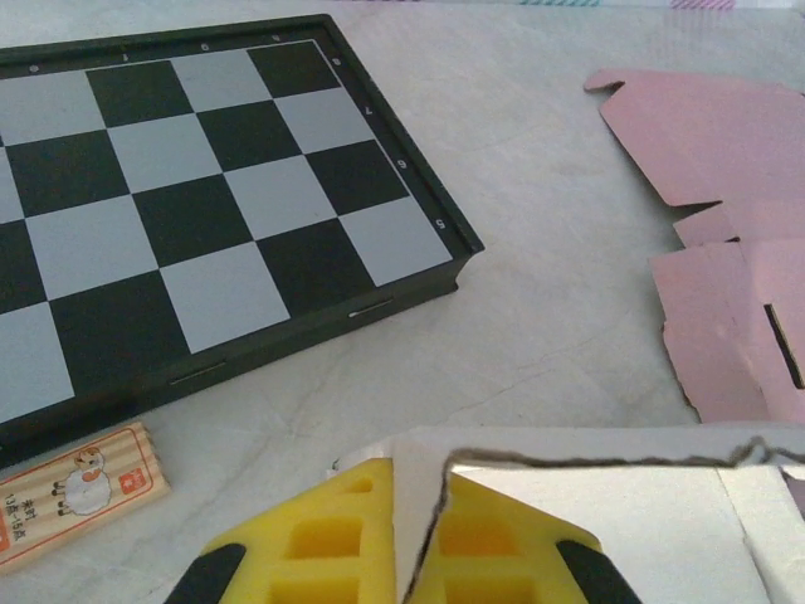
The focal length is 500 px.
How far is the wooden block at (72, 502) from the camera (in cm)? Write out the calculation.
Actual size ≈ 2.9 cm
Opposite edges: (52, 461), (87, 531)
Apparent size = √((87 - 52)² + (531 - 461)²) = 78 px
Depth = focal length × actual size / apparent size = 500 × 2.9 / 78 = 18.6 cm
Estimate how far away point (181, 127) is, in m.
0.23
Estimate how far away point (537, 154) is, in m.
0.34
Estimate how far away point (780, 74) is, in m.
0.47
